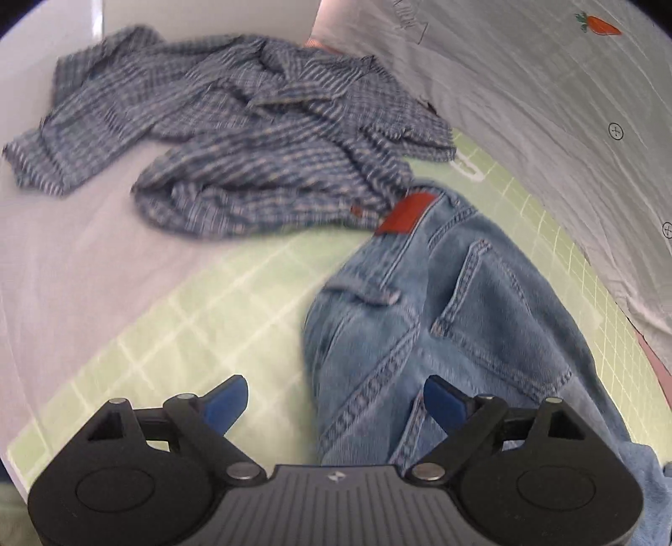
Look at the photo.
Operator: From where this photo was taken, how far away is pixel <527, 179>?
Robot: 43.9 centimetres
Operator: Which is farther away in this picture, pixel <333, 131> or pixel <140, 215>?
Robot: pixel <333, 131>
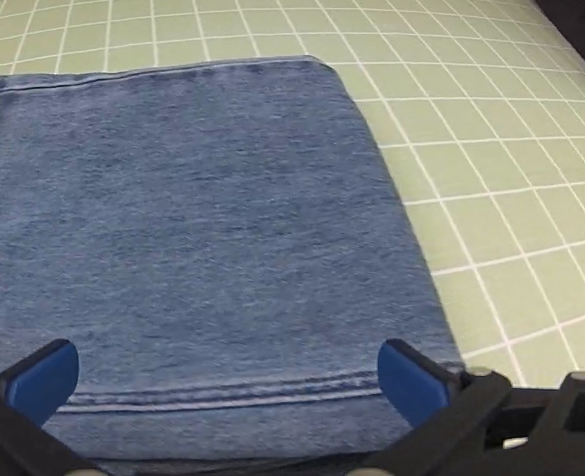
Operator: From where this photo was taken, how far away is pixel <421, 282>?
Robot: 21.3 centimetres
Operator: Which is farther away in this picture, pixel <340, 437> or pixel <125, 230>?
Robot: pixel <125, 230>
